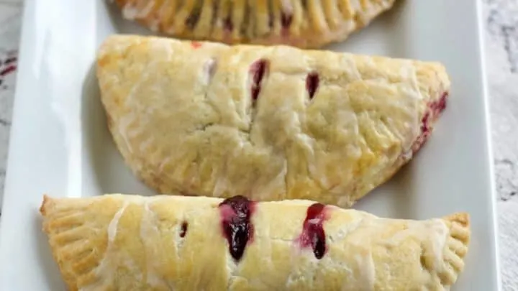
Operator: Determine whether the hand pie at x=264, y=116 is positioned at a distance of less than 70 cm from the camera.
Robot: Yep
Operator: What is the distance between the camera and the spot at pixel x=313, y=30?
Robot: 51.5 cm
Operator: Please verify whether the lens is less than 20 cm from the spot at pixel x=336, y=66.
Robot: Nope
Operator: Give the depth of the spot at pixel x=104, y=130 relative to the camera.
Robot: 50.1 cm
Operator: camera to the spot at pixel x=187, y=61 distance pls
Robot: 48.7 cm
